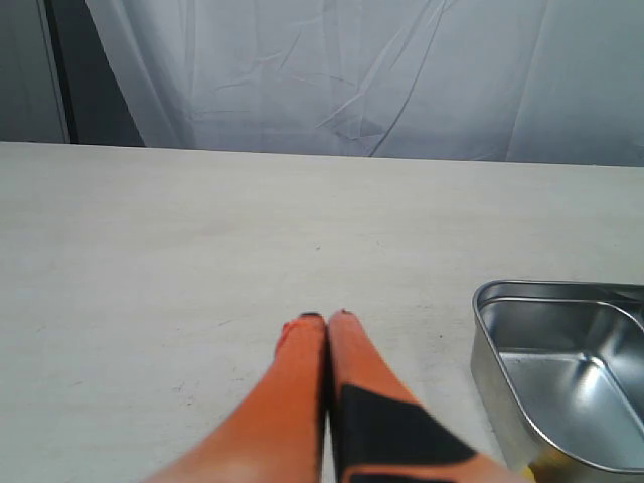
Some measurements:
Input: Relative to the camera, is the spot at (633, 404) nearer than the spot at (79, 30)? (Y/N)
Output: Y
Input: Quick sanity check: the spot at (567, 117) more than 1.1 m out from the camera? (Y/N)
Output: N
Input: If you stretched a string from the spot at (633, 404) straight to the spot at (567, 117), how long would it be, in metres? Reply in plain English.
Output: I'd say 0.55 m.
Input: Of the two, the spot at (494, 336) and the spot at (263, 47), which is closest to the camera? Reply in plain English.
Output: That's the spot at (494, 336).
